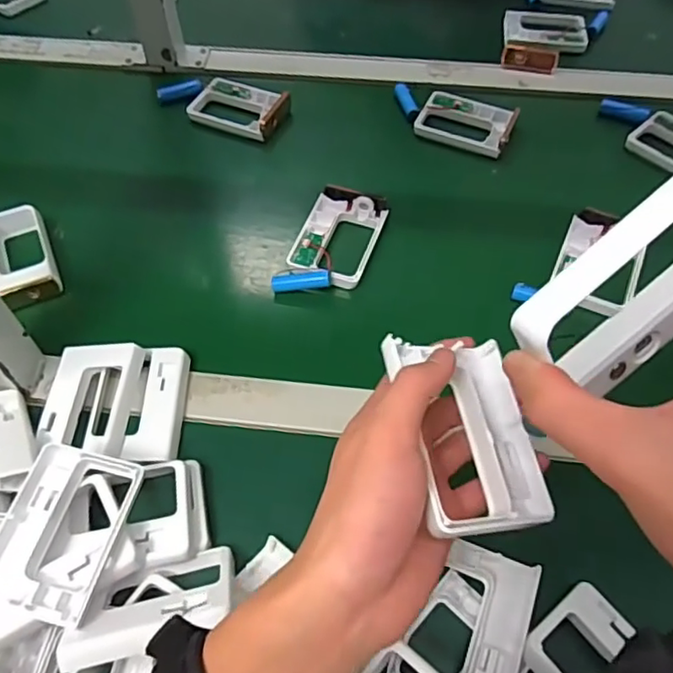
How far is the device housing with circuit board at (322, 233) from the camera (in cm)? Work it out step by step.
Edges: (371, 195), (333, 285)
Physical size: about 8.9 cm
Size in the image = sqrt((371 - 333)^2 + (285 - 195)^2) = 98 px
Focal length: about 600 px
Depth = focal length * physical size / size in the image = 600 * 8.9 / 98 = 54.5 cm
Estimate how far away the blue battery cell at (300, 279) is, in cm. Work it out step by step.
Edges: (271, 283), (330, 278)
Physical size: about 5.2 cm
Size in the image = sqrt((330 - 271)^2 + (283 - 278)^2) = 59 px
Depth = focal length * physical size / size in the image = 600 * 5.2 / 59 = 52.9 cm
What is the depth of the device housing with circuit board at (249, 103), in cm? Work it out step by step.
Edges: (193, 99), (284, 120)
Physical size: about 10.1 cm
Size in the image = sqrt((284 - 193)^2 + (120 - 99)^2) = 93 px
Depth = focal length * physical size / size in the image = 600 * 10.1 / 93 = 65.2 cm
